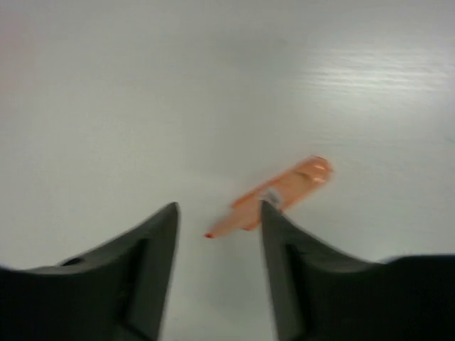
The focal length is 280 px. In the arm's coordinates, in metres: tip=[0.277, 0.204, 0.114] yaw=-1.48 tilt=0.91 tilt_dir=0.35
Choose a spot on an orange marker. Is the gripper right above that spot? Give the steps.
Orange marker: at (285, 190)
Going straight down, the gripper lands at: (255, 195)
Error right in the image: about 0.026 m
Error up in the image: about 0.005 m
Image right, in the arm's axes = (cos(yaw), sin(yaw)) = (cos(-1.48), sin(-1.48)) = (0.091, -0.996)
Image up, in the arm's axes = (-sin(yaw), cos(yaw)) = (0.996, 0.091)
Move = error right * image right + error up * image up = 0.026 * (0.091, -0.996) + 0.005 * (0.996, 0.091) = (0.007, -0.025) m
Goal = tip + move = (0.277, 0.204) + (0.007, -0.025) = (0.284, 0.179) m
Distance to move = sqrt(0.007^2 + (-0.025)^2) = 0.026 m
Lined up (within 0.02 m)? 0.026 >= 0.02, so no
